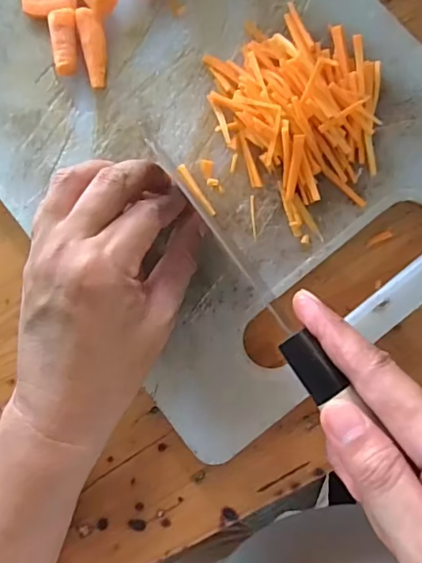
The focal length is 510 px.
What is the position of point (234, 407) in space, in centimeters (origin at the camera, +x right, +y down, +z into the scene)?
(1.3, 7.2, 29.1)

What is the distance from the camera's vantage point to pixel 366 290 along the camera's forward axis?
0.978 feet

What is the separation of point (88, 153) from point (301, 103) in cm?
13.1

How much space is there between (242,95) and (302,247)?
0.10 m

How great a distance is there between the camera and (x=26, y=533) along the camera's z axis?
0.27 metres

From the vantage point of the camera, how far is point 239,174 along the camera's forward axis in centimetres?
30.1

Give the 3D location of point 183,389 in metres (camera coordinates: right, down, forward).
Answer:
(-0.016, 0.062, 0.296)

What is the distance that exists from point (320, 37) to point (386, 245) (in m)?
0.13

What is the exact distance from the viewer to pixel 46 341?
247 mm

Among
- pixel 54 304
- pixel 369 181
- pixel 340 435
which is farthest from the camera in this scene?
pixel 369 181

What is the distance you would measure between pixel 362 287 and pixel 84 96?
0.20 m

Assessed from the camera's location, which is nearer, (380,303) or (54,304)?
(54,304)

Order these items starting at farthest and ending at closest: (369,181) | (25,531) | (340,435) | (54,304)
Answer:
(369,181)
(25,531)
(54,304)
(340,435)

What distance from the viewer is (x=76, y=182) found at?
0.861ft

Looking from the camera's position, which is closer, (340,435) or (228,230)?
(340,435)

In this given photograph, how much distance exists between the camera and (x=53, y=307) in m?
0.24

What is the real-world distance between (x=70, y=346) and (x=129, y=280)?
0.135 ft

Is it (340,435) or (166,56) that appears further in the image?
(166,56)

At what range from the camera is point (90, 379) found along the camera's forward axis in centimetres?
24.5

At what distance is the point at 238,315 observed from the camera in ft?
0.97

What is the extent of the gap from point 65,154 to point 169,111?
69mm

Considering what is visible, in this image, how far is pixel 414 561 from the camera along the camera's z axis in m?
0.18

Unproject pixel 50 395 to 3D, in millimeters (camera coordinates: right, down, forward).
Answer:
(-77, 55, 249)
